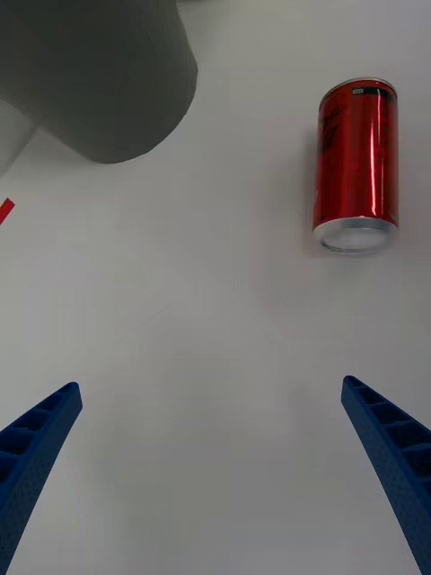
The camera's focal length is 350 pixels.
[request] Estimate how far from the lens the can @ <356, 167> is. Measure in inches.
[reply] 8.4 in
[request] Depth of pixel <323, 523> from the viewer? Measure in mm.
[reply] 207 mm
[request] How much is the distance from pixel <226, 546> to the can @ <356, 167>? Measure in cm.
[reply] 25.0 cm
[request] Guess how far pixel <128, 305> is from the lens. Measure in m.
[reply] 0.301 m
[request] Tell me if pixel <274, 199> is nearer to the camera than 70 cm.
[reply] Yes
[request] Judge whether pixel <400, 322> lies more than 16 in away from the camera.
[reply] No
